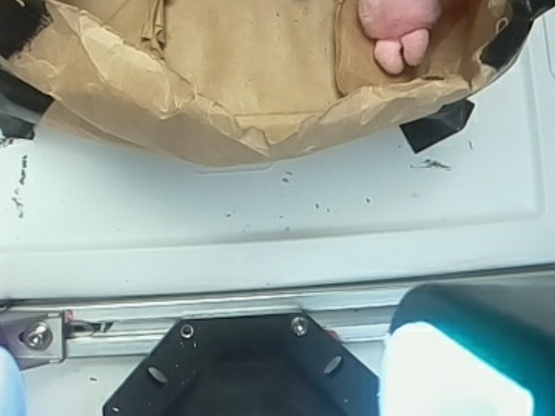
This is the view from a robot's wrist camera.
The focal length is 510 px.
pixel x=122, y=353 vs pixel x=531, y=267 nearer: pixel x=122, y=353
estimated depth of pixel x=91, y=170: 278 mm
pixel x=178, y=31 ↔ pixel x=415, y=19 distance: 130 mm
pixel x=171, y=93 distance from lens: 163 mm
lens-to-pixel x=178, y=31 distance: 284 mm
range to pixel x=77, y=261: 278 mm
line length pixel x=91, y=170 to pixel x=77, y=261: 52 mm
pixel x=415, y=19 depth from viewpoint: 272 mm
